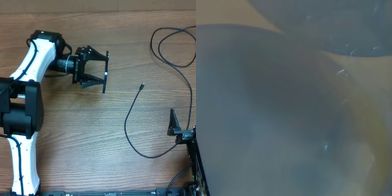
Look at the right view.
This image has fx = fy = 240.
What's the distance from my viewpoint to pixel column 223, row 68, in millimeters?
Close to 67 millimeters.
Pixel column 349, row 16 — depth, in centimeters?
Around 5.7 centimeters.
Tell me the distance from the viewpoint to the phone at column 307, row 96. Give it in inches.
It's roughly 2.7 inches from the lens.
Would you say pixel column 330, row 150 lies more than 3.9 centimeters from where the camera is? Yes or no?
yes
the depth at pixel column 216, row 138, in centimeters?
7.8 centimeters from the camera.
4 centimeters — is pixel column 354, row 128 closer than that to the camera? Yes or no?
no
